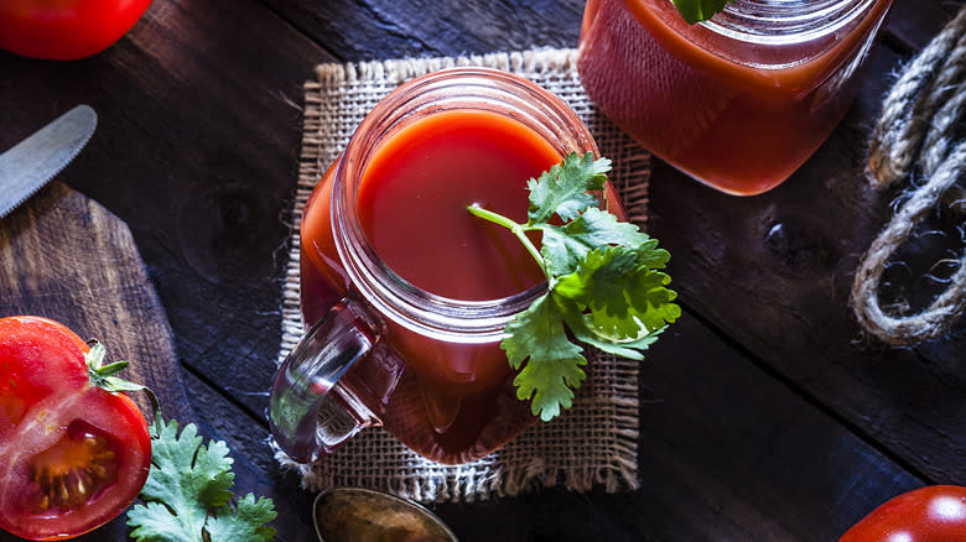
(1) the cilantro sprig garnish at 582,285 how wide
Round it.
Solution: 0.06 m or so.
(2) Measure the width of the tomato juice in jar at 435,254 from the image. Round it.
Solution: Roughly 0.10 m.
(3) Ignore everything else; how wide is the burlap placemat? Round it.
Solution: That'd be about 0.14 m.
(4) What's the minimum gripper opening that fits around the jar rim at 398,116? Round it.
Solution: Best guess: 0.07 m.
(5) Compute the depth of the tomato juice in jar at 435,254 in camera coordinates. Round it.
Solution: Around 0.42 m.
